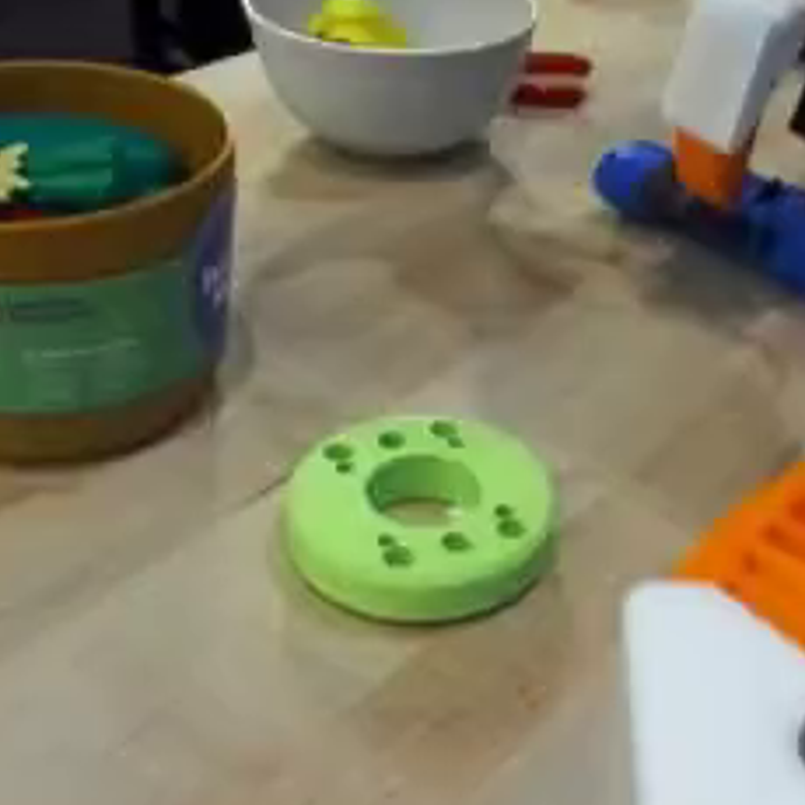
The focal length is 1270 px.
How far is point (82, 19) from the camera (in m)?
3.284
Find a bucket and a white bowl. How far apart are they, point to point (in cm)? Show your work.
Bucket: at (40, 320), depth ≈ 40.3 cm
White bowl: at (390, 103), depth ≈ 62.0 cm
Difference across the image ≈ 14.9 cm
Depth difference = 62.0 - 40.3 = 21.7 cm
Total distance = sqrt(difference across the image^2 + depth difference^2) = sqrt(14.9^2 + 21.7^2) = 26.3 cm
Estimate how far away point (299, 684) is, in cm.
37.4
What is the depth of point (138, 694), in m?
0.367
